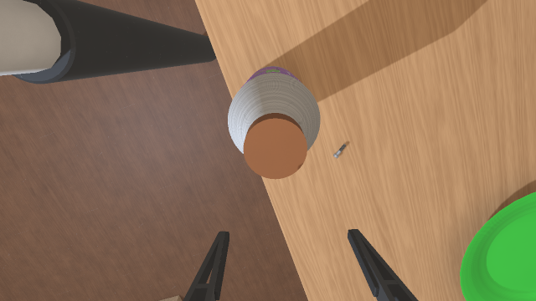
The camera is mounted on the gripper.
Relative to my gripper, is the bolt on the left or the right? Reply in plain English.

I'd say right.

Which direction along each gripper axis, and how far, to get the fingertips on the bottle? Roughly is fine. Reply in plain English.

1 cm to the left, 4 cm up and 3 cm forward to get there.

Is pixel column 360, row 7 located on the left relative to the gripper in this image?

nope

Is pixel column 510, row 257 on the left or right of the gripper as seen in the photo? Reply in plain English.

Right for pixel column 510, row 257.

In the gripper's frame of reference, is pixel column 360, row 7 up or down from the jaws' axis, and how much? Roughly is fine. Reply in plain English.

You need 11 cm up.

How far from the tips of my gripper is pixel column 497, row 199? Roughly is fine. Reply in plain English.

About 36 cm from pixel column 497, row 199.

